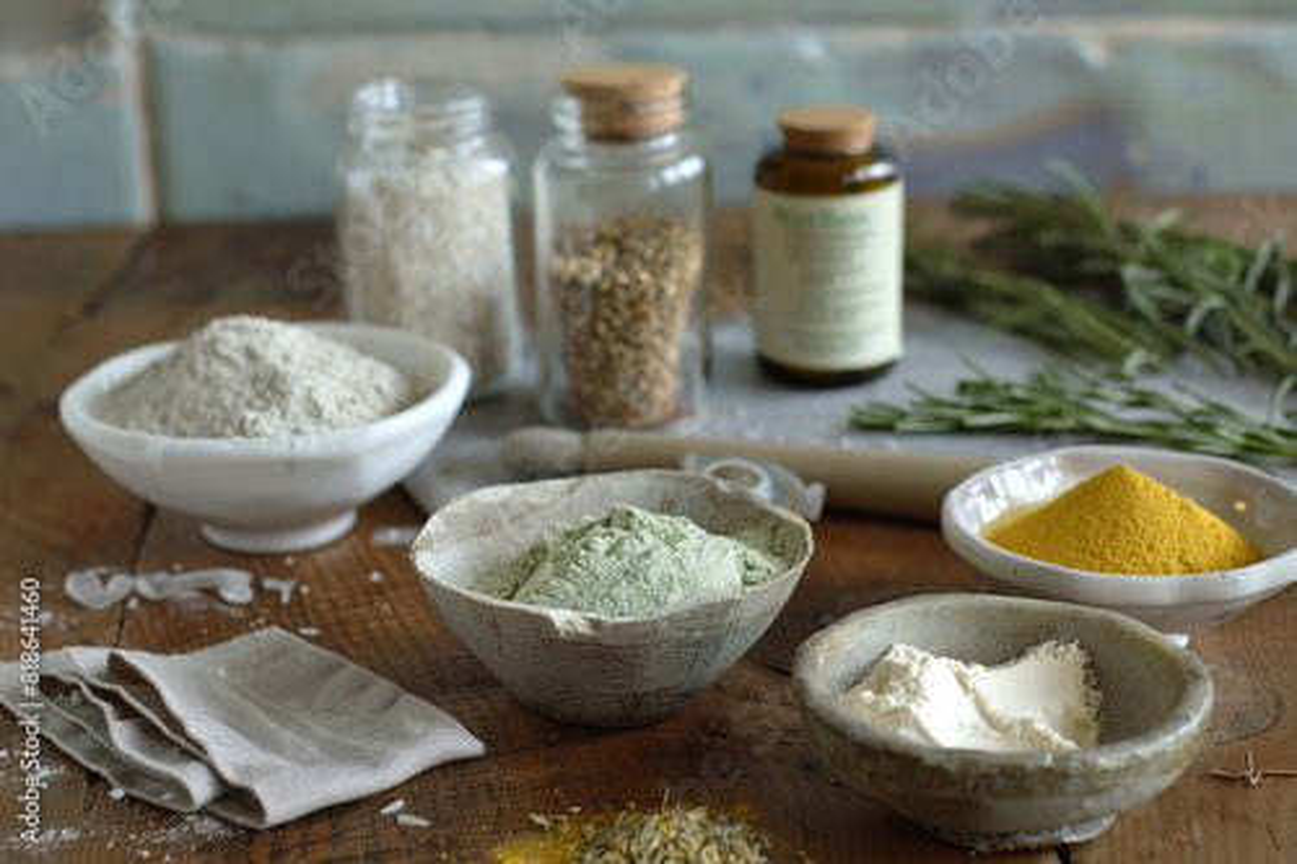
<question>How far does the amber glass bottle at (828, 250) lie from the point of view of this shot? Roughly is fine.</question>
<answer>88 cm</answer>
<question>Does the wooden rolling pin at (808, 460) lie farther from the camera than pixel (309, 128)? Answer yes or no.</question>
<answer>No</answer>
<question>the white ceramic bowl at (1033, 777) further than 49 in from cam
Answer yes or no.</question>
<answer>No</answer>
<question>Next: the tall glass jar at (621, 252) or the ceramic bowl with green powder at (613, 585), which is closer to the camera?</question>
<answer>The ceramic bowl with green powder</answer>
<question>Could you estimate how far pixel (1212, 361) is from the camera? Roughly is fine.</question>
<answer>90 cm</answer>
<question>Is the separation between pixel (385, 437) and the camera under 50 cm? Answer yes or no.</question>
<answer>No</answer>
